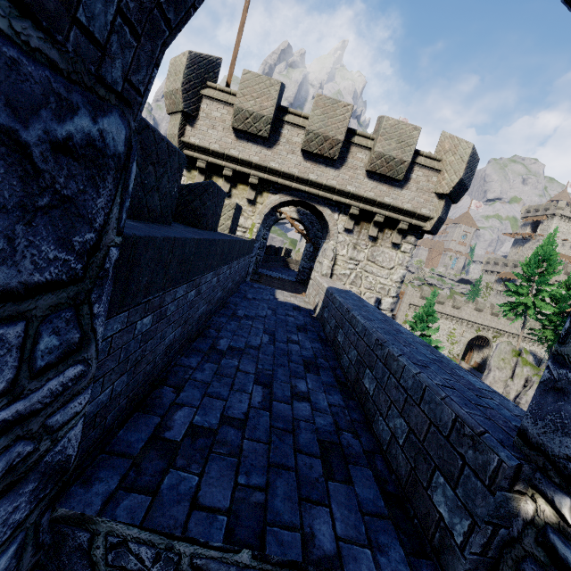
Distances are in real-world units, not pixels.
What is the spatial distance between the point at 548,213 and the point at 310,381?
91.3 m

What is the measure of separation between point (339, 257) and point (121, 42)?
35.2 feet

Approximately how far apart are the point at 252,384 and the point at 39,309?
292cm

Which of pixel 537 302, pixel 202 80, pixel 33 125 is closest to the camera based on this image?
pixel 33 125

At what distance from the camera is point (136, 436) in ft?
7.94

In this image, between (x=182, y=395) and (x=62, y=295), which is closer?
(x=62, y=295)

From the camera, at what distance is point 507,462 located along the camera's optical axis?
1771mm

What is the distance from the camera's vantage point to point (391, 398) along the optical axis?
10.7 feet

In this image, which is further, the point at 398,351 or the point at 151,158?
the point at 398,351

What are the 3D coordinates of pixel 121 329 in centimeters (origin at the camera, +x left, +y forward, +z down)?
(118, 206, 32)

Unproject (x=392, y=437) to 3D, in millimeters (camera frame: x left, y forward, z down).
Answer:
(-1132, 3031, 1615)

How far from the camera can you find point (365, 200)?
10773mm

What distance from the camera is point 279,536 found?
194 centimetres

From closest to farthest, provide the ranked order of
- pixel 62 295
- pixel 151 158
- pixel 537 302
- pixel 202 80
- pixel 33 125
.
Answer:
pixel 33 125 → pixel 62 295 → pixel 151 158 → pixel 202 80 → pixel 537 302

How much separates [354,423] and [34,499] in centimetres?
310

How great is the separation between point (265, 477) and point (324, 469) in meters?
0.64

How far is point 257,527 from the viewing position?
1979mm

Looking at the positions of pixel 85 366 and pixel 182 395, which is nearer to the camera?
pixel 85 366

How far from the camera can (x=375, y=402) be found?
3607 millimetres

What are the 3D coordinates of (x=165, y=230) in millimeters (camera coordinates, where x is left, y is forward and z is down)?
(1194, 2842, -546)

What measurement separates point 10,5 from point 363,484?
3.50m

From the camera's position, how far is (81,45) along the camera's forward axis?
1033mm

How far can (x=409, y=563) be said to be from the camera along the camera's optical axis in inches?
79.4
